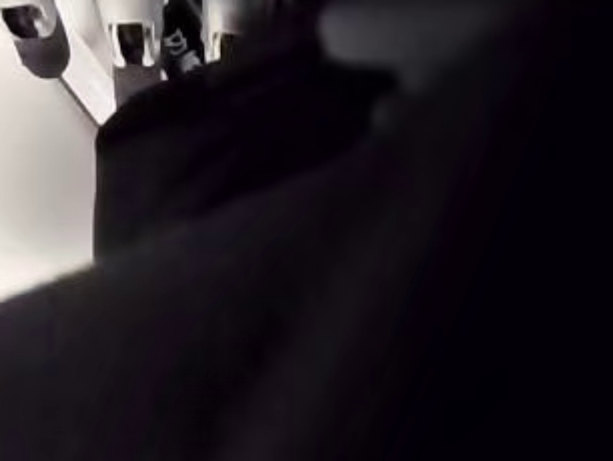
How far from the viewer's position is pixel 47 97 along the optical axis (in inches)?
7.82

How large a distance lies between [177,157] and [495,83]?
48 millimetres

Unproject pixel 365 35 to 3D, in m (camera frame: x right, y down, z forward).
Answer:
(0.005, -0.018, 0.060)

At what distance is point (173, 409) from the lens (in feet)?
0.182

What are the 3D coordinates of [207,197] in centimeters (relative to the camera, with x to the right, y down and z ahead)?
(-1.4, -0.5, 8.6)

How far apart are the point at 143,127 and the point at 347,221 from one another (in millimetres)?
47

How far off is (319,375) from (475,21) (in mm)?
32

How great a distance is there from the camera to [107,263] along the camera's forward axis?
0.217 ft

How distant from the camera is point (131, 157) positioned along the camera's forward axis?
94 millimetres

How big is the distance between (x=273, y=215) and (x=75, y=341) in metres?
0.023

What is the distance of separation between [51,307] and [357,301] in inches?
1.25

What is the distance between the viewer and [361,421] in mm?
53

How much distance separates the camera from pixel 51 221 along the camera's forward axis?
0.221 m

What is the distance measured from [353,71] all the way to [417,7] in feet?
0.066

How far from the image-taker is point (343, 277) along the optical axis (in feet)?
0.189

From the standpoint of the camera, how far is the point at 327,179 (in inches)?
2.46

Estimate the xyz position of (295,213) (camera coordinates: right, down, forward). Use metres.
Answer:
(-0.001, -0.002, 0.061)

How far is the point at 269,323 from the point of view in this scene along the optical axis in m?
0.058
